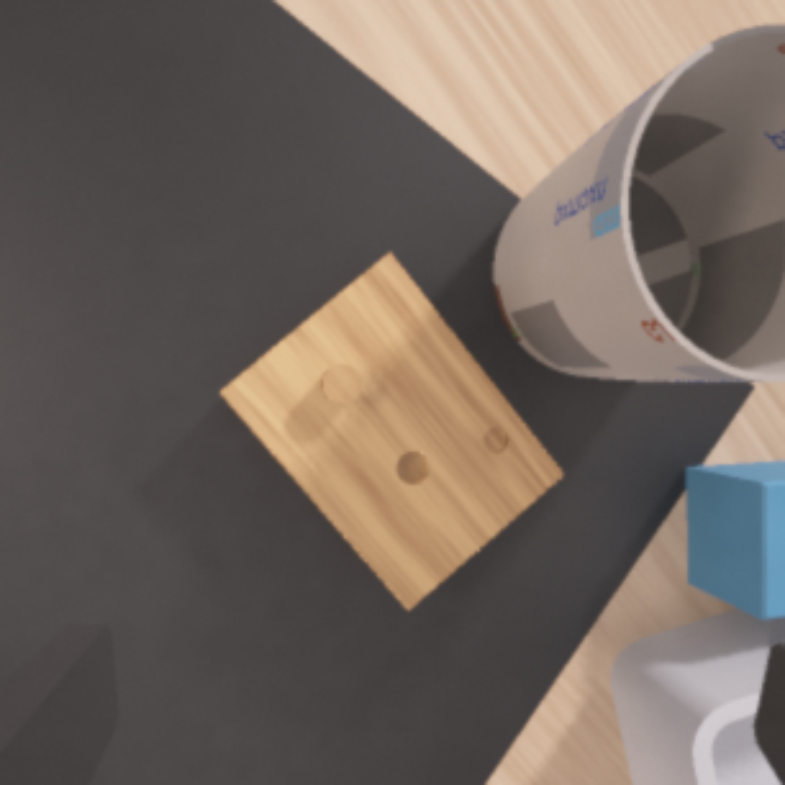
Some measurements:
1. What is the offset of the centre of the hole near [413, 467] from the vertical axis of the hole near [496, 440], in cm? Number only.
2.8
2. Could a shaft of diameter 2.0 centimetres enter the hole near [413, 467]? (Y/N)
N
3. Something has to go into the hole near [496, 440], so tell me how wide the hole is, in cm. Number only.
0.8
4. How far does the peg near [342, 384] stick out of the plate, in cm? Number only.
1.1
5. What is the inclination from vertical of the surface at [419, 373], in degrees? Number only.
90
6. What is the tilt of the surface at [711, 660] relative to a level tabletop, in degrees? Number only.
90
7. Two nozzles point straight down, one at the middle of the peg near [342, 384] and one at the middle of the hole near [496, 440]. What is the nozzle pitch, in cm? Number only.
5.2
